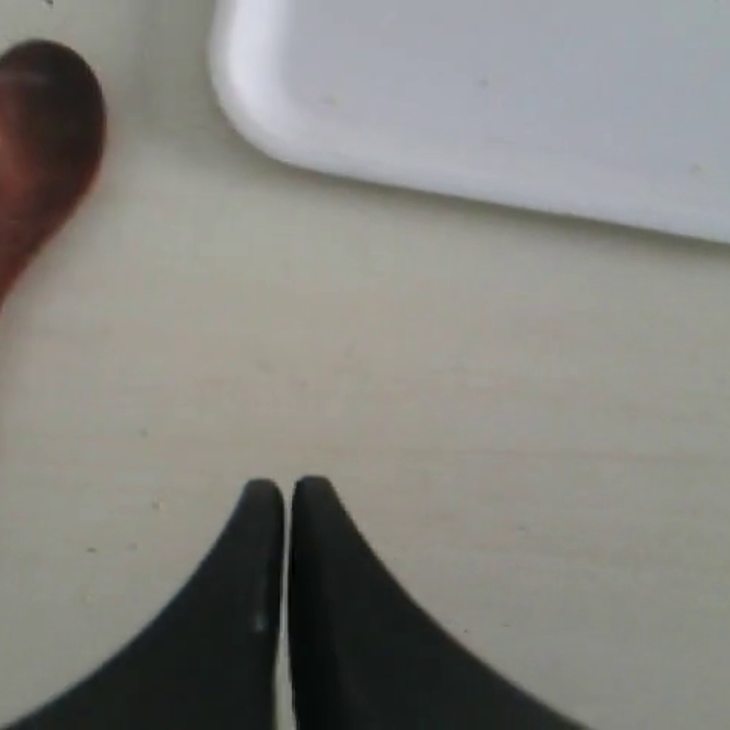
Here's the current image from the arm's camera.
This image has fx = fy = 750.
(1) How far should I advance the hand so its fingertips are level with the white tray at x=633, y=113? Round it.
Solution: 12cm
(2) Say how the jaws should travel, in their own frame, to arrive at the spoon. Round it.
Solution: 7cm left / 6cm up / 13cm forward
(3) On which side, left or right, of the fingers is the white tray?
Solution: Right
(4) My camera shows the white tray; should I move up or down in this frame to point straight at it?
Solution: Up
